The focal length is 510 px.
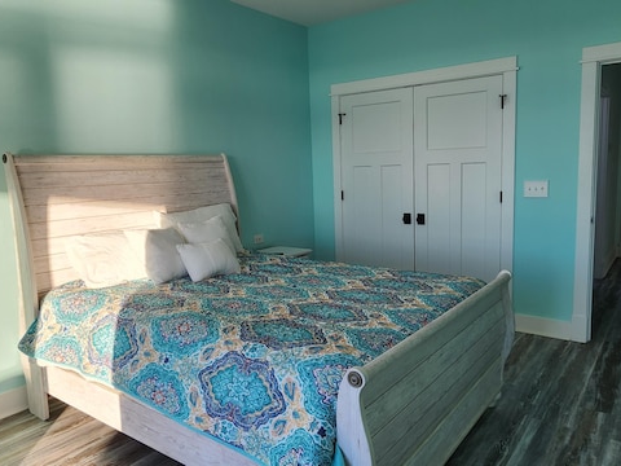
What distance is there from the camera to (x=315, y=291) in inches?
108

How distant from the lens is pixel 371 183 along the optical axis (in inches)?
186

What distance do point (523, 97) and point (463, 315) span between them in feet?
7.41

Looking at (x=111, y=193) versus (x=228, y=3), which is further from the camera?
(x=228, y=3)

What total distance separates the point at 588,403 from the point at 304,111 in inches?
134

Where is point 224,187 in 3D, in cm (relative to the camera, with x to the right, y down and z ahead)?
(-68, -37, 402)

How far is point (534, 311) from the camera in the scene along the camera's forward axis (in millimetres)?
4006

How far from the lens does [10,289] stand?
2.91 m

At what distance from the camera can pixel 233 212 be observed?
403cm

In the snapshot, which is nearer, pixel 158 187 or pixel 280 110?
pixel 158 187

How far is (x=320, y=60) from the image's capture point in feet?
16.0

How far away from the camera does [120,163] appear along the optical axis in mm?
3313

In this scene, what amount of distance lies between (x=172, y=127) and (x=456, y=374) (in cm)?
263

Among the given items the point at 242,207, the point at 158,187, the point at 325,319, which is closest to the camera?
the point at 325,319

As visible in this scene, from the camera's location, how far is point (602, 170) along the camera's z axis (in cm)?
539

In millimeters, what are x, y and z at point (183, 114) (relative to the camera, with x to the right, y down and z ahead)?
(-954, -886, 3790)

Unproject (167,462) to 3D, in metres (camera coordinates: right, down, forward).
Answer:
(-0.69, 1.10, 2.43)

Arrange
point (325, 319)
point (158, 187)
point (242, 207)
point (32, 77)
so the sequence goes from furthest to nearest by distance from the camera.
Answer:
point (242, 207) > point (158, 187) > point (32, 77) > point (325, 319)

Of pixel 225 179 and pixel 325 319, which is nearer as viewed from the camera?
pixel 325 319

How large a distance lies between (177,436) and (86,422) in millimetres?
998

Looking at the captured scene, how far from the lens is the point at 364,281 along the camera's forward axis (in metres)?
2.93

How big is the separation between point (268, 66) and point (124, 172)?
1.81m

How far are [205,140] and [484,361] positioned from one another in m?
2.61
